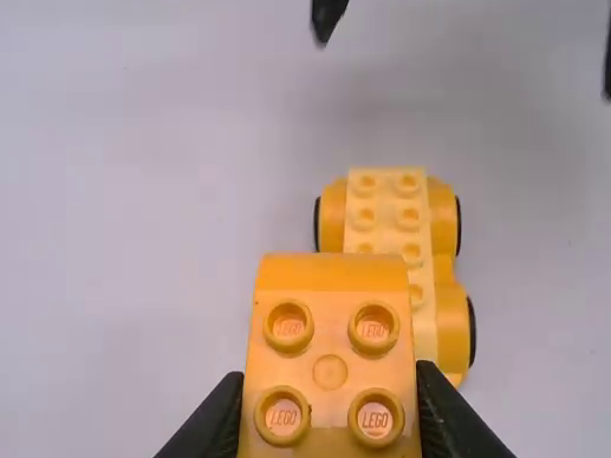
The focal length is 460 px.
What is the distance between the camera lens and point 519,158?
0.231 metres

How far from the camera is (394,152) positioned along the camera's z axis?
0.245 meters

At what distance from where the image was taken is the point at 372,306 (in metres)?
0.089

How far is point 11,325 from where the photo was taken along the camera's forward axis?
0.703 feet

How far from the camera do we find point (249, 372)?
0.283 feet

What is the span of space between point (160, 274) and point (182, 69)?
161 millimetres

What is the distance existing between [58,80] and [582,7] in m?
0.361

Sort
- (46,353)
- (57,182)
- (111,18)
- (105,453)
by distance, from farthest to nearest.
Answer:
(111,18)
(57,182)
(46,353)
(105,453)

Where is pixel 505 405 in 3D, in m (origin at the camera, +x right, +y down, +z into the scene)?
(0.073, 0.065, 0.166)

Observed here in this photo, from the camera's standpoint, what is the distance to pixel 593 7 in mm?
297

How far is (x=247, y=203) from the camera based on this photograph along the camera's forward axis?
23.8 cm

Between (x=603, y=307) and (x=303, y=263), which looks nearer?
(x=303, y=263)

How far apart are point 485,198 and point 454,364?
97 millimetres

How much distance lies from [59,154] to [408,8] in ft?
0.821

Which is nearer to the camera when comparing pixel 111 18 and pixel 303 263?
pixel 303 263

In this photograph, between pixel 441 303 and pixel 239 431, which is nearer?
pixel 239 431

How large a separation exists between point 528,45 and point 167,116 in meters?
0.230

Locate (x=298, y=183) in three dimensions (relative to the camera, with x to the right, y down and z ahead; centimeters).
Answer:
(-0.4, -2.4, 24.1)

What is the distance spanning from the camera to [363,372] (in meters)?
0.085

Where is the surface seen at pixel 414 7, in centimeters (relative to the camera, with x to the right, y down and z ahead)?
(7.7, -15.7, 32.2)

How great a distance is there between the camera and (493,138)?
9.50 inches

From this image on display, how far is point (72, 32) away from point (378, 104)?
256mm

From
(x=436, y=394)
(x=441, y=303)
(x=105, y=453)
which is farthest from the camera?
(x=105, y=453)
